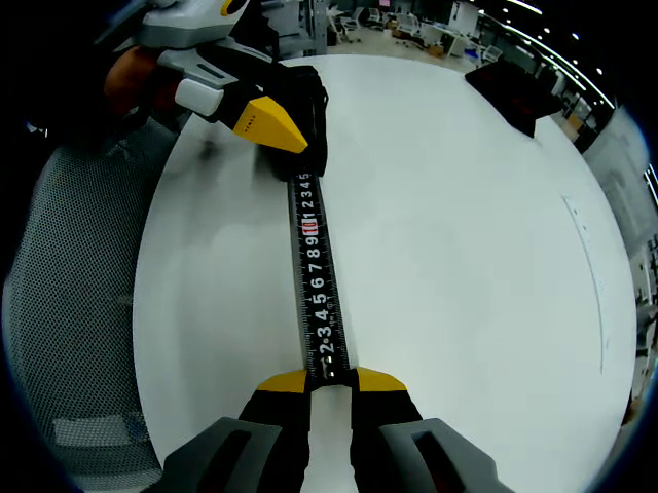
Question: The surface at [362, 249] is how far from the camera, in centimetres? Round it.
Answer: 15 cm

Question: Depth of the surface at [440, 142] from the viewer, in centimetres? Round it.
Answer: 19 cm

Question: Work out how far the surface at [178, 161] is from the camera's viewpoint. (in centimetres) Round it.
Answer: 20 cm

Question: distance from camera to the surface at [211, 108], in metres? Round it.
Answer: 0.11 m

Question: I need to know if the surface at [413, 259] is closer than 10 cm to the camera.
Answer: no

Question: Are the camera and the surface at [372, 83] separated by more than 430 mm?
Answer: no

